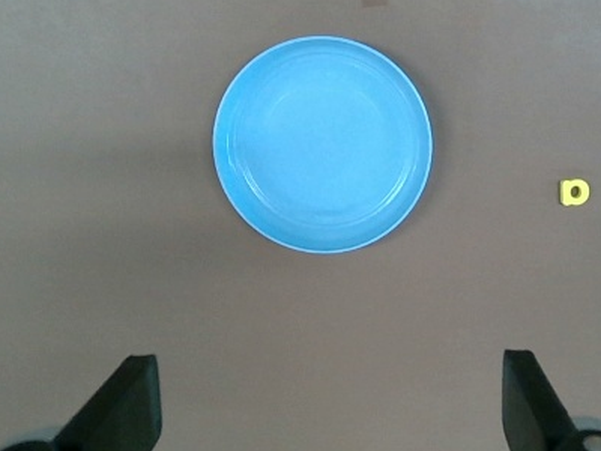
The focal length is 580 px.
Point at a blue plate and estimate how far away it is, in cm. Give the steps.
Pixel: (322, 145)
Endpoints: (212, 145), (433, 145)
Apparent size = 433 - 212 = 221 px
True size ~ 19.9 cm
Distance from the camera = focal length * true size / apparent size = 580 * 19.9 / 221 = 52.2 cm
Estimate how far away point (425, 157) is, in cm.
52.5
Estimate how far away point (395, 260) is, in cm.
56.2
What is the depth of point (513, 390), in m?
0.139
